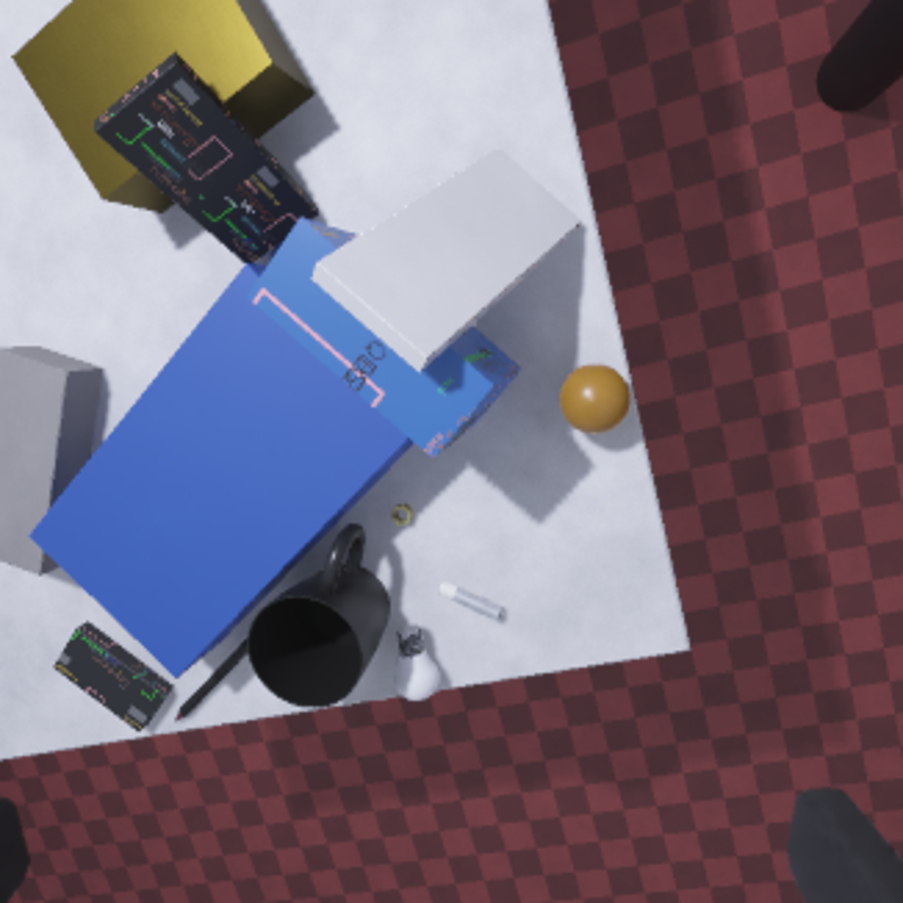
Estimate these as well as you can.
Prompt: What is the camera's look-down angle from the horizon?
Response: 73°

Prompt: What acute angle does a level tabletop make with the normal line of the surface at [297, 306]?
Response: 90°

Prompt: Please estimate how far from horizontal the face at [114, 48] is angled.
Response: 0°

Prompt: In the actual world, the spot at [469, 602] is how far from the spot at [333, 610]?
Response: 10.0 cm

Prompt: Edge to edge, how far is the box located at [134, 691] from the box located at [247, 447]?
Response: 5.7 cm

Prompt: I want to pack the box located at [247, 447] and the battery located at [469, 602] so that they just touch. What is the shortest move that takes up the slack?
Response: 7.8 cm

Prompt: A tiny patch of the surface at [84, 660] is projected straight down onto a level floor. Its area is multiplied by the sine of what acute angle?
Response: 90°

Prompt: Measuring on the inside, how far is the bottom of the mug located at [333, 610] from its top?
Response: 7.2 cm

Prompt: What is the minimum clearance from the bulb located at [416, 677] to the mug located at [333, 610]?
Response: 0.8 cm

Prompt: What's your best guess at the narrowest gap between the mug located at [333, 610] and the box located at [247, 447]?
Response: 0.8 cm

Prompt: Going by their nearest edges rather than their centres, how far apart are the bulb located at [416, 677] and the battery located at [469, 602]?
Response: 2.6 cm

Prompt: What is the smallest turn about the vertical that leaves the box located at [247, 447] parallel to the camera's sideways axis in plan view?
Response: 46°

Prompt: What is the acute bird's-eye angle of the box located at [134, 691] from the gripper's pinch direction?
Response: 37°

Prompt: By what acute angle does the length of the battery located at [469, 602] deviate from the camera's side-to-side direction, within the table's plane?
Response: 22°

